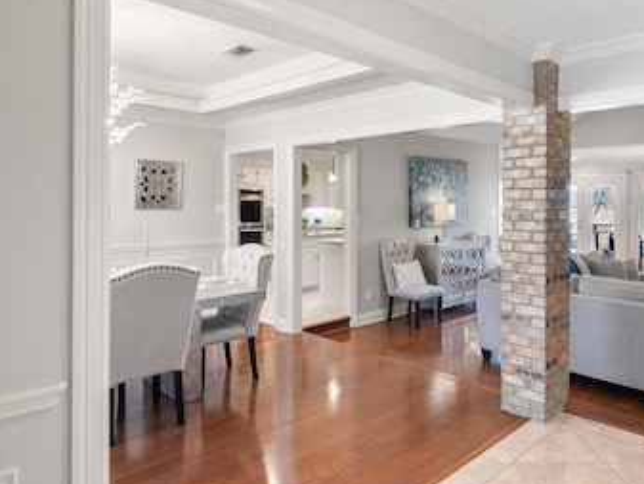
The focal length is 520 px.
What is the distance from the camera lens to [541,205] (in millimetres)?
3177

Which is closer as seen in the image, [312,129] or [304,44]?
[304,44]

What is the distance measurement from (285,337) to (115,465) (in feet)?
8.95

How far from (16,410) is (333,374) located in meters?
3.29

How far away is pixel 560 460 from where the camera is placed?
9.42 ft

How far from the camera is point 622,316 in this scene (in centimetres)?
377

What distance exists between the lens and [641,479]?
2665 mm

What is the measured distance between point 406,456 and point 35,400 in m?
2.21

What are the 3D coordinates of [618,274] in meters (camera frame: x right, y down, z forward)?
(3.03, 0.32, 5.22)

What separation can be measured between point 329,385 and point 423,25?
2.75 metres

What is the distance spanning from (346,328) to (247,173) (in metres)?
3.15

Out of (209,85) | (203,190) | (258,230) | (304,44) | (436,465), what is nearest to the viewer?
(304,44)

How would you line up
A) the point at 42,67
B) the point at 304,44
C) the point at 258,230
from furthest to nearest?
the point at 258,230 > the point at 304,44 > the point at 42,67

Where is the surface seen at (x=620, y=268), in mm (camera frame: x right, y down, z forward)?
(3058, 259, 5225)

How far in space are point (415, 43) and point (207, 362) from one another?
11.1 ft

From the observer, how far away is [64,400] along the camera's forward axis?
1.32 m

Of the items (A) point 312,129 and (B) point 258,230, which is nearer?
(A) point 312,129

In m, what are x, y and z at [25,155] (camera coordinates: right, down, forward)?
(-0.70, -0.21, 1.23)

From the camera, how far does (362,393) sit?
12.8 ft

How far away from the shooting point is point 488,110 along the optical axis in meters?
3.82

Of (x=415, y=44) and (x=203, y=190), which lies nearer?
(x=415, y=44)

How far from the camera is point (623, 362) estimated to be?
3.77 meters

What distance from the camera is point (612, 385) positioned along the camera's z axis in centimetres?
411
